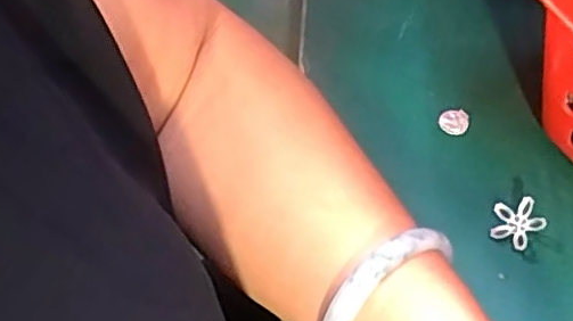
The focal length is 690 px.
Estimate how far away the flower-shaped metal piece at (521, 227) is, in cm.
33.1
